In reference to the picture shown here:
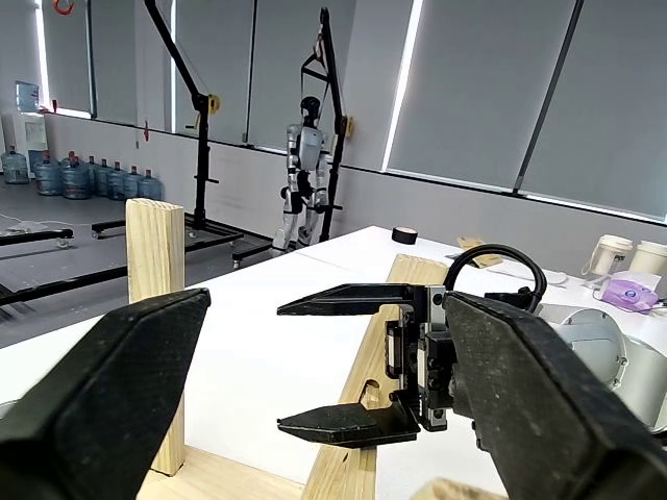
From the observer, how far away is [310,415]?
0.191 m

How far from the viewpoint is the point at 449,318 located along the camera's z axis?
0.095m

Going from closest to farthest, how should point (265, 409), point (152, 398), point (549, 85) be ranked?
point (152, 398), point (265, 409), point (549, 85)

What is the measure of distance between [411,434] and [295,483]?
141 millimetres

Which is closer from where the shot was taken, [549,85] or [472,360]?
[472,360]

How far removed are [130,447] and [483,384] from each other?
76 mm

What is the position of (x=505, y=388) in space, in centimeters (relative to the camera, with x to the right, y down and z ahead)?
(3.6, 2.4, 6.6)

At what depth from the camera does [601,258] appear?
3.232 feet

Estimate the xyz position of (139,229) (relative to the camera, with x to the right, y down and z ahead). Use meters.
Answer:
(-0.120, -0.026, 0.195)

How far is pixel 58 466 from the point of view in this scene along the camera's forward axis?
0.045m

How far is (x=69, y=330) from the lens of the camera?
40.1 cm

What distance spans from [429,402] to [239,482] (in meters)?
0.175

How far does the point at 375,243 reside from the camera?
40.45 inches

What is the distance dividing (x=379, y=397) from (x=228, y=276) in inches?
18.88

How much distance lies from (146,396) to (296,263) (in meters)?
0.689

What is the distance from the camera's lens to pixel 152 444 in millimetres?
69

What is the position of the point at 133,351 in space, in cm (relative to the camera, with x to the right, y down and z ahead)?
(-4.0, 1.6, 6.3)

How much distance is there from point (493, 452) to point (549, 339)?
0.094 ft

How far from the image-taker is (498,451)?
0.224 feet

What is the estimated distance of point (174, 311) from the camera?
0.078 metres

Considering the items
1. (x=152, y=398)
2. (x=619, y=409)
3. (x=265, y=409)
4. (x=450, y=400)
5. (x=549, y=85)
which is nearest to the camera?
(x=619, y=409)

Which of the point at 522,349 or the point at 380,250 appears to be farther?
the point at 380,250

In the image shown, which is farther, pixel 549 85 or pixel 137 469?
pixel 549 85
